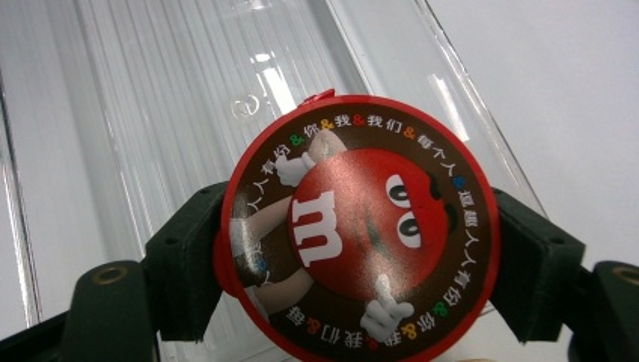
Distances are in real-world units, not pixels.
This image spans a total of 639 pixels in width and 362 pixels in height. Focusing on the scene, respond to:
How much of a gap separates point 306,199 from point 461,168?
3.6cm

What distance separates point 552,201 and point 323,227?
0.179 metres

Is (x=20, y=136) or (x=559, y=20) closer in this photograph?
(x=20, y=136)

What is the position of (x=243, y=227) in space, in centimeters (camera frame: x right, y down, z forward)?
(-1.7, 1.0, 7.2)

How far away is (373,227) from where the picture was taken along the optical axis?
7.5 cm

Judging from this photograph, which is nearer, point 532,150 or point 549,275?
point 549,275

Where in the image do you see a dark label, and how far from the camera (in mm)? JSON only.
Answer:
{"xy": [354, 249], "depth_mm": 73}

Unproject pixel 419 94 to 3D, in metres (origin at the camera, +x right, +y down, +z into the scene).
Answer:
(0.063, -0.054, 0.203)

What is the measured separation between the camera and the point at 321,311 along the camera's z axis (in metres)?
0.070

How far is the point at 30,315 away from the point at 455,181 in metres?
0.201

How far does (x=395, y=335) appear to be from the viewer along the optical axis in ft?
0.232

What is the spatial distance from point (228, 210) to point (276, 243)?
0.51 inches

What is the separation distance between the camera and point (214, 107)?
192mm

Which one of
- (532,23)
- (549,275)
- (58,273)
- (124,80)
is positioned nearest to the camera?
(549,275)

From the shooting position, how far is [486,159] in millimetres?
195

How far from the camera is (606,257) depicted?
0.183m

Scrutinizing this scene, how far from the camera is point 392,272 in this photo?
74 mm

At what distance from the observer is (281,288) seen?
7.1 centimetres
